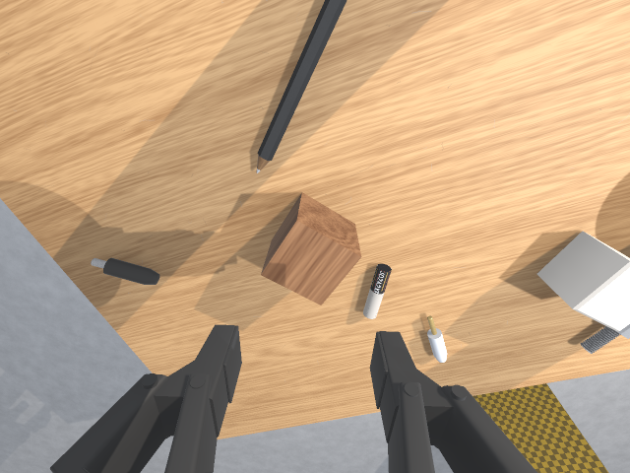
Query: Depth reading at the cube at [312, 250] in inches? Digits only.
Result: 6.7
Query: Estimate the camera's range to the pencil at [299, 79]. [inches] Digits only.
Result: 6.3
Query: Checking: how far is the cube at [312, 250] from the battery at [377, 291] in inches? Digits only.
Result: 3.0
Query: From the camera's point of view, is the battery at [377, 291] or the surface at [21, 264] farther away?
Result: surface at [21, 264]
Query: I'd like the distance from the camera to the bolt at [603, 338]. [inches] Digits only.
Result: 9.3
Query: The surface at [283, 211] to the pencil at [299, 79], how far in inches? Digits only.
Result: 3.1
